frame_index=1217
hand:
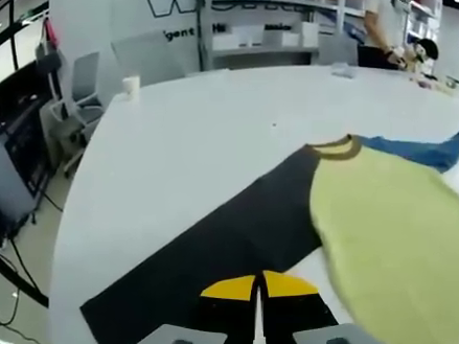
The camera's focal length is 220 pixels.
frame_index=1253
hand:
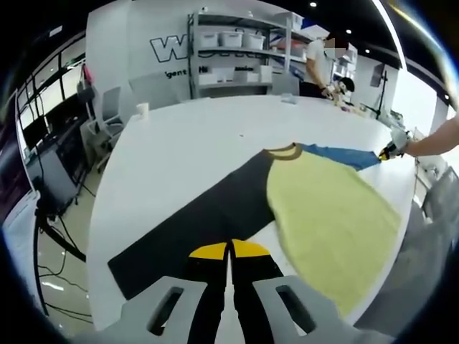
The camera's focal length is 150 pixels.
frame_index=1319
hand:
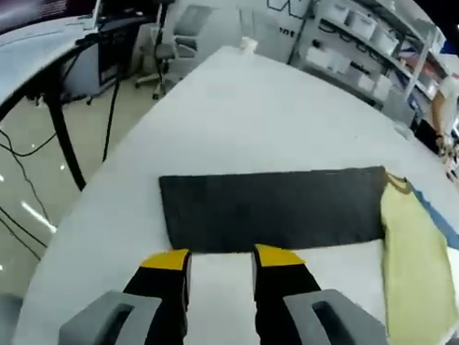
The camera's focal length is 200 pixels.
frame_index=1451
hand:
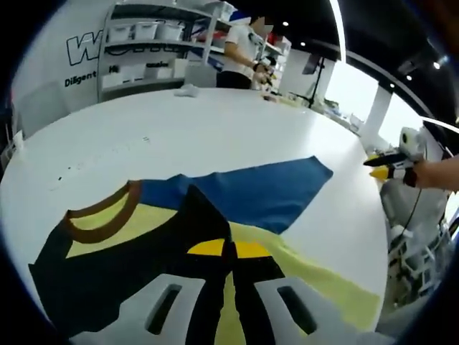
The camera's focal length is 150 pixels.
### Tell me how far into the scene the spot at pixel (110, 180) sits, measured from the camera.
roughly 18.8 centimeters

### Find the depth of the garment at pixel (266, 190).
roughly 24.7 centimeters

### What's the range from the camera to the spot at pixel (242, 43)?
roughly 98.5 centimeters

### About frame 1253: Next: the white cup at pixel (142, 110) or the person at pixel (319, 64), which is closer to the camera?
the white cup

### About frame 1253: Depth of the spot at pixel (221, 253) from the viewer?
roughly 8.1 centimeters

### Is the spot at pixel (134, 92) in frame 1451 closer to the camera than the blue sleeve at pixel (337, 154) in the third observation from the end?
no

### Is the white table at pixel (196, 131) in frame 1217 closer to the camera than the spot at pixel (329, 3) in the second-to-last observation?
yes

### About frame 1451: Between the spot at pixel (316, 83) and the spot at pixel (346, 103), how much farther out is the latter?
roughly 214.8 centimeters

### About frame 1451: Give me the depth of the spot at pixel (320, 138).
roughly 57.9 centimeters

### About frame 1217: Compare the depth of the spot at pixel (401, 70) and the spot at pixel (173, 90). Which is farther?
the spot at pixel (401, 70)

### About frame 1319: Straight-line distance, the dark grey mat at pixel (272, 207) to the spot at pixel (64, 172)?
roughly 140.4 centimeters

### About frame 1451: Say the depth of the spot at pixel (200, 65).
roughly 184.7 centimeters

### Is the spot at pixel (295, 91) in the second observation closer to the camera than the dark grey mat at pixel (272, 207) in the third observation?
no

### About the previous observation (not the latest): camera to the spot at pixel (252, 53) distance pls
roughly 71.9 centimeters

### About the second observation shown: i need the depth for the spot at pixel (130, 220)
roughly 24.7 centimeters

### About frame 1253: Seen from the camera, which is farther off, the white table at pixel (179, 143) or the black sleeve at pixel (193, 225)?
the white table

